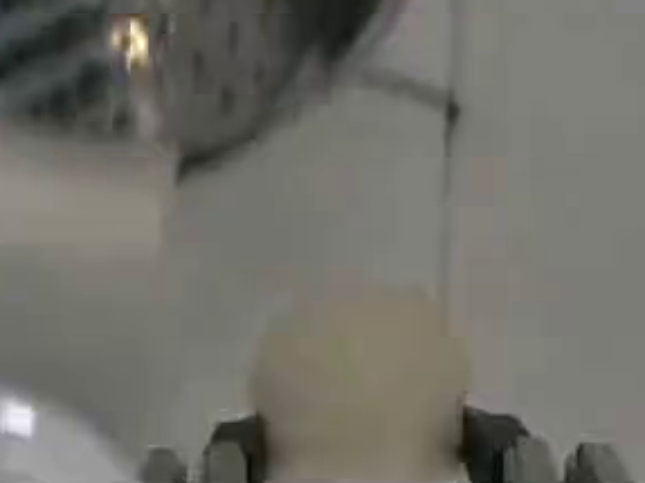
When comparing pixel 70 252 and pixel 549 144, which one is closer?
pixel 70 252

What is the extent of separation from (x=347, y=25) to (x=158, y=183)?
0.131 metres

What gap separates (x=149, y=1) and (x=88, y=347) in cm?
21.9

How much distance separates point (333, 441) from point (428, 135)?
43.9 centimetres

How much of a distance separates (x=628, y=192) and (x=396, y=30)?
27.8 centimetres

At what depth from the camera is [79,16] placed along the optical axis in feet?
1.088

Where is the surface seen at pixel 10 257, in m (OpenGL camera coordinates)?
(-0.188, -0.010, -0.442)

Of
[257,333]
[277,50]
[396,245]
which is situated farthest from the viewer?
[396,245]

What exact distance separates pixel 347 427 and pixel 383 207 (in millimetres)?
390

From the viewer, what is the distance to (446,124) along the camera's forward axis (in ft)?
1.991

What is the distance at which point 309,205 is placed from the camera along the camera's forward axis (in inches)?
21.22

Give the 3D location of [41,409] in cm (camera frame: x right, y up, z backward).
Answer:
(-15.9, -9.5, -41.3)

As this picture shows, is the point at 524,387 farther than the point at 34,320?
Yes

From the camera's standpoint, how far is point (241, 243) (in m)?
0.511

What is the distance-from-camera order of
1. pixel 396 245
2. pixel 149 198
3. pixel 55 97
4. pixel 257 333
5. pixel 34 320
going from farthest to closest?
pixel 396 245 > pixel 257 333 > pixel 34 320 > pixel 55 97 > pixel 149 198

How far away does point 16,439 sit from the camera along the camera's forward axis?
1.357 feet

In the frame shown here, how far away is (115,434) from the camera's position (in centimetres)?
45.7

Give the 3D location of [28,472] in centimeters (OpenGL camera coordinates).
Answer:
(-17.0, -13.3, -42.0)

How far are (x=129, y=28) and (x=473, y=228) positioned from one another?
0.349 meters

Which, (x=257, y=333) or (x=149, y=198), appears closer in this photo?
(x=149, y=198)

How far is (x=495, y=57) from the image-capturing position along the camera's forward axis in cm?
63.4

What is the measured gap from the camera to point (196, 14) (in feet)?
1.179

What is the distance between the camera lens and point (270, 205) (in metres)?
0.526
